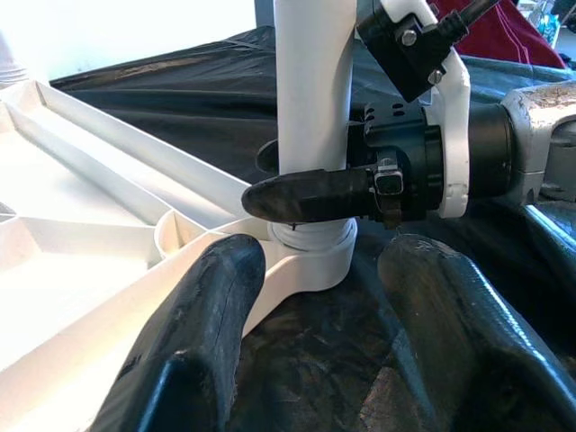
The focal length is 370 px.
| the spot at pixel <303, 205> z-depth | 172 mm. |
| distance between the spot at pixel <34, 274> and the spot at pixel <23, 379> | 96 mm. |
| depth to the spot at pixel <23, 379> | 136 mm. |
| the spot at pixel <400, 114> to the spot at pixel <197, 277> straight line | 143 mm. |
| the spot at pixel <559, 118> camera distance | 154 mm. |
